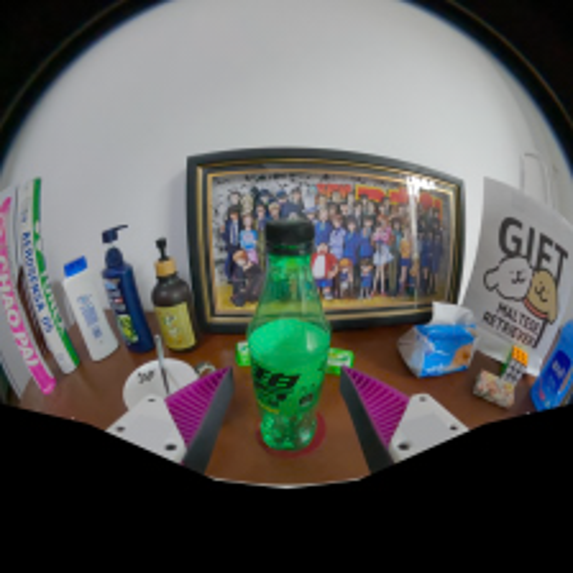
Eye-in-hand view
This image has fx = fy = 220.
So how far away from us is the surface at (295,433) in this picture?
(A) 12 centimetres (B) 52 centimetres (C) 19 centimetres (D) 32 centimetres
C
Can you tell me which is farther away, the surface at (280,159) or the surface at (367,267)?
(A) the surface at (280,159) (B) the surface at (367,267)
B
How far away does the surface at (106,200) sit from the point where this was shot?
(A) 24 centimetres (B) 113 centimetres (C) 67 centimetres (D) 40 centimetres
D
